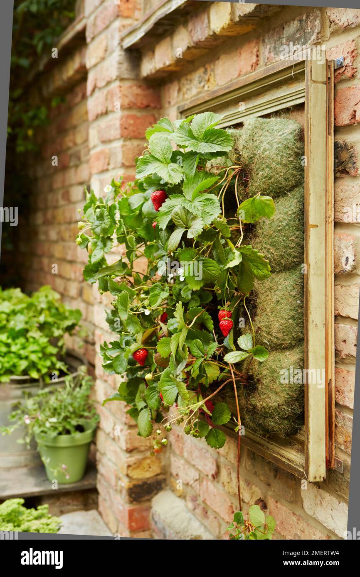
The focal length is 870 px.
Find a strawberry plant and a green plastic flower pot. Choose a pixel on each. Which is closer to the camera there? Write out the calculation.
Strawberry plant: at (178, 279), depth: about 146.4 cm
Green plastic flower pot: at (66, 454), depth: about 226.3 cm
Compare the depths: 146.4 < 226.3
Answer: strawberry plant
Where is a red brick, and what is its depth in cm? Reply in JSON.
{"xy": [292, 523], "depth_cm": 149.1}
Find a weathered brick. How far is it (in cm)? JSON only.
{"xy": [292, 35], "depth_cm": 142.9}
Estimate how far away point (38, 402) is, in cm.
236.3
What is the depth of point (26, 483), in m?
2.260
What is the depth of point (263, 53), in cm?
151.5
